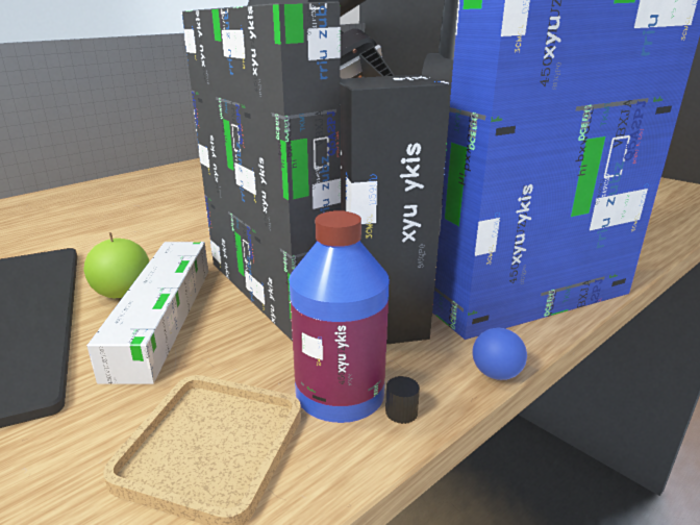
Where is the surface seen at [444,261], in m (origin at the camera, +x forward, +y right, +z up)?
(0.466, 0.083, 0.000)

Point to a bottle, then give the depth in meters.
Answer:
[339,323], 0.330 meters

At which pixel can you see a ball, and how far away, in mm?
(499, 353), 392 mm

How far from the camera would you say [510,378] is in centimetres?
41.5

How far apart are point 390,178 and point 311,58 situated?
0.10 m

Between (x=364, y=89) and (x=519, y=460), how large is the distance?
101.8cm

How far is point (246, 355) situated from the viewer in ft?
1.43

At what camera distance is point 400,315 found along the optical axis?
1.452ft

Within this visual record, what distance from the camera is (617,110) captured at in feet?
1.41

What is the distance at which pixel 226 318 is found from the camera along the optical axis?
1.605ft

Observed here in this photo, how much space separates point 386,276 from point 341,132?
12.4 cm

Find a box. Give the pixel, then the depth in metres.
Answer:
(149, 316), 0.419 metres

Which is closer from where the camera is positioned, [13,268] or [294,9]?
[294,9]

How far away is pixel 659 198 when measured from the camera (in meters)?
0.80

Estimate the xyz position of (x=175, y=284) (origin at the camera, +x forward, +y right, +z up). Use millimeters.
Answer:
(469, -164, -21)

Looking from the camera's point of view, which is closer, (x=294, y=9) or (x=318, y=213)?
(x=294, y=9)

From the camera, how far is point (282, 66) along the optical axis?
0.35 metres

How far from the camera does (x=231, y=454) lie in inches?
13.10

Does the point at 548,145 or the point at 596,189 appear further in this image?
the point at 596,189

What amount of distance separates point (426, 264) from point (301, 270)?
0.13 m
